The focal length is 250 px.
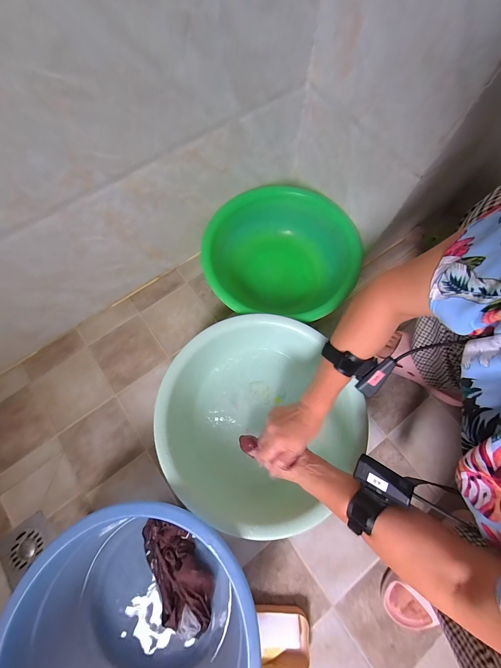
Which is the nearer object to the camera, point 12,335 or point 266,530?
point 266,530

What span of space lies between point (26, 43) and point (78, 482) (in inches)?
27.57

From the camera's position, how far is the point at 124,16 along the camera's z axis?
0.295 meters

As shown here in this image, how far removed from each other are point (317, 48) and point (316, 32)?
0.094 feet

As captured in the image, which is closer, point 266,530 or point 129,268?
point 266,530

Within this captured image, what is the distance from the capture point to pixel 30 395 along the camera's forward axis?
0.602 m

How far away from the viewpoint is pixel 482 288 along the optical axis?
0.765ft

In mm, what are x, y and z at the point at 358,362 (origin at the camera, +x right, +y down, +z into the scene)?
(158, 42, 374)

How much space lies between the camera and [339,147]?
507 mm

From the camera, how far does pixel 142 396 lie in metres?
0.584

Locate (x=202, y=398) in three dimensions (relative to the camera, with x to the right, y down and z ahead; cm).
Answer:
(-10.7, 14.3, 56.3)

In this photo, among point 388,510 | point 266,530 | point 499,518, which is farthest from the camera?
point 266,530

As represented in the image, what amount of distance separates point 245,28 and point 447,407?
0.817 meters

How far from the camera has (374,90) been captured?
0.395 metres

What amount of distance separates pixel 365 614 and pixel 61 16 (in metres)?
0.976

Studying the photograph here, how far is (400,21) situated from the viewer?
0.321 m

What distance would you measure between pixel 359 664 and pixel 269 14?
1.084 metres

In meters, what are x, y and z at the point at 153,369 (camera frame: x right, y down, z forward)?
(-0.231, 0.085, 0.605)

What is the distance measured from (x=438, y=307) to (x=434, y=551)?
0.273m

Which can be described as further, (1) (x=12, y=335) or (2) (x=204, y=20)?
(1) (x=12, y=335)

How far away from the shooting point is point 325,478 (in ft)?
1.275

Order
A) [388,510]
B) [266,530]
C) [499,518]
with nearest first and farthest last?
[499,518] → [388,510] → [266,530]

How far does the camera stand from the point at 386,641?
1.536 feet
